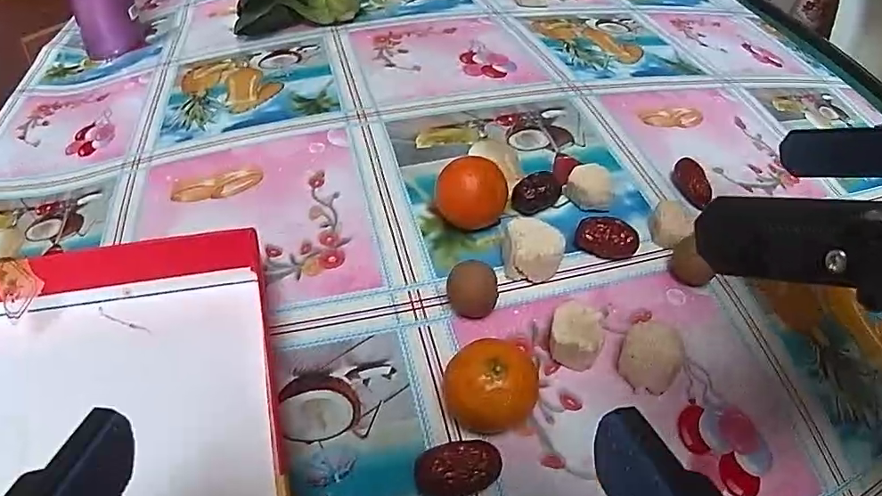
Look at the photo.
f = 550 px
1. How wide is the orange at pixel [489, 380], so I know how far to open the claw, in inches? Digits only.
1.2
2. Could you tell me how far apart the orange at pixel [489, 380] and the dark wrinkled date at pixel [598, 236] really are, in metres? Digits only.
0.100
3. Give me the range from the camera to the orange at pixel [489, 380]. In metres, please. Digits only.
0.168
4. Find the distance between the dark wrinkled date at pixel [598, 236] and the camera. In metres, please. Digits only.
0.227
